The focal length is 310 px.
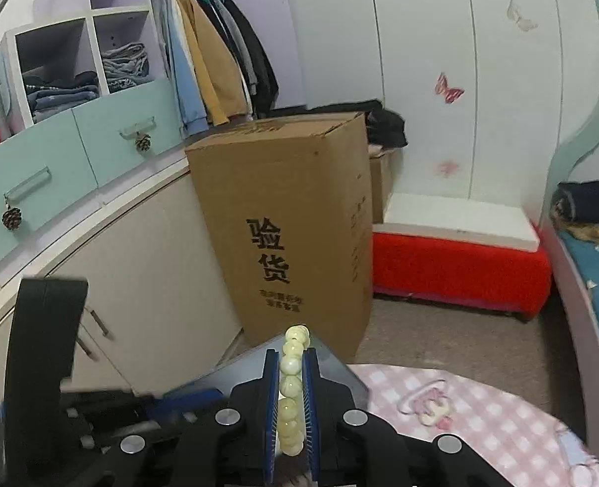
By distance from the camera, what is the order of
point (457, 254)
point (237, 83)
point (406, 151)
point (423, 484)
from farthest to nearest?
point (406, 151), point (457, 254), point (237, 83), point (423, 484)

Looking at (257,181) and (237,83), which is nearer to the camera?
(257,181)

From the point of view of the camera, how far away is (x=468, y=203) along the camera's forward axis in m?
1.213

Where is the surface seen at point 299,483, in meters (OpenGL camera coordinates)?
(0.002, -0.189, -0.191)

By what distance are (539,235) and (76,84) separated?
1742mm

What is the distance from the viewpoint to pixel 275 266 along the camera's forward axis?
915 mm

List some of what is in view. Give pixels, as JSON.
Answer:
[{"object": "yellow bead bracelet", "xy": [291, 398]}]

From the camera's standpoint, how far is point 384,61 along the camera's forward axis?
3.540ft

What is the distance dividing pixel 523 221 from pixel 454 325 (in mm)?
537

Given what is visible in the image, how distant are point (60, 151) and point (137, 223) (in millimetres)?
290

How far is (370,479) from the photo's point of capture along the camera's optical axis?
51 millimetres

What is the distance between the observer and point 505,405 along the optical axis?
0.688ft

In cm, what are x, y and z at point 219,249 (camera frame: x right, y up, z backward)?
(-25.7, -1.8, -97.5)

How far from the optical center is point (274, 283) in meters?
0.952

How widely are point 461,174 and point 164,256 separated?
3.974 ft

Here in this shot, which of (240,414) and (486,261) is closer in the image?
(240,414)

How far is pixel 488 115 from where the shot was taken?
101.8 cm

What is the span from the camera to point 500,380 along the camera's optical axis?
86.4cm
